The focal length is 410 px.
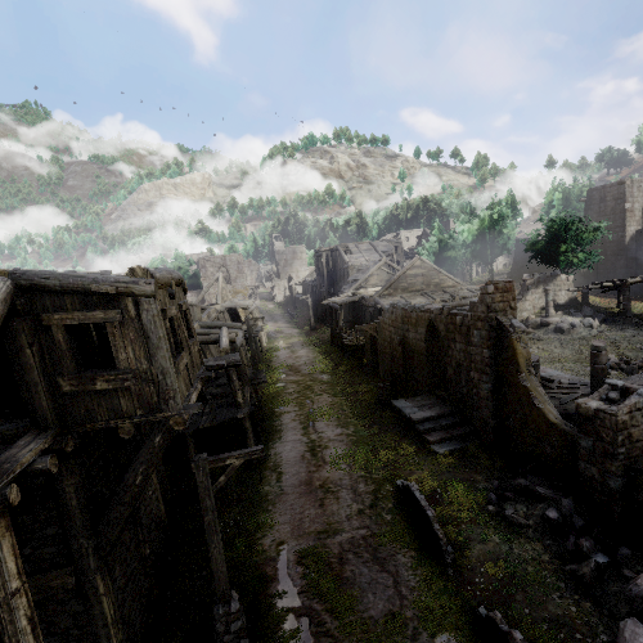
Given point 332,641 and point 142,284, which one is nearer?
point 142,284

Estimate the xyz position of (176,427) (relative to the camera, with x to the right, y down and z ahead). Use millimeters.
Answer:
(-2913, 2168, 8494)

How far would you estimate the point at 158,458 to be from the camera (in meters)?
8.63

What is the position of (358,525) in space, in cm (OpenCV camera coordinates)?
(118, 651, 1284)

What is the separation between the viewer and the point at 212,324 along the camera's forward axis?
79.0 ft

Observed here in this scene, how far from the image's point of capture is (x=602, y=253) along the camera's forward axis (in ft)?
125

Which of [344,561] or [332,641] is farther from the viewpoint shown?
[344,561]

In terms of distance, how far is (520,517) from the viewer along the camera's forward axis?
1199cm

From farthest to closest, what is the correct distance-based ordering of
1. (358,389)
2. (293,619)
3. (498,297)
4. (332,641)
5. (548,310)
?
(548,310)
(358,389)
(498,297)
(293,619)
(332,641)

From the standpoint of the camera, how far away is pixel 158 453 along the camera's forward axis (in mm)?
8582

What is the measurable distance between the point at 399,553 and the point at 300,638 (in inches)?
138

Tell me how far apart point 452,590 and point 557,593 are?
2.59 m

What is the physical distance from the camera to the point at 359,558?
37.7ft

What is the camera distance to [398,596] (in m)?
10.1

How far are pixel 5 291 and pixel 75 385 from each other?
200 centimetres

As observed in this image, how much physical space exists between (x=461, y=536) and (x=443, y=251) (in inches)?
1537

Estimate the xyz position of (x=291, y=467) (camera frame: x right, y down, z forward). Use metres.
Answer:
(-1.22, 6.01, 16.80)

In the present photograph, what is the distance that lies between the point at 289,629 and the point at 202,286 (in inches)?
2176

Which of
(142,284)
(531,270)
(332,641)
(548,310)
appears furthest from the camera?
(531,270)

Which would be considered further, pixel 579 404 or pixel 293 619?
pixel 579 404

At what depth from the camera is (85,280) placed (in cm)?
808

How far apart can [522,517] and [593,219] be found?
3695 centimetres

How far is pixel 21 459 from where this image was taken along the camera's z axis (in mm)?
6717
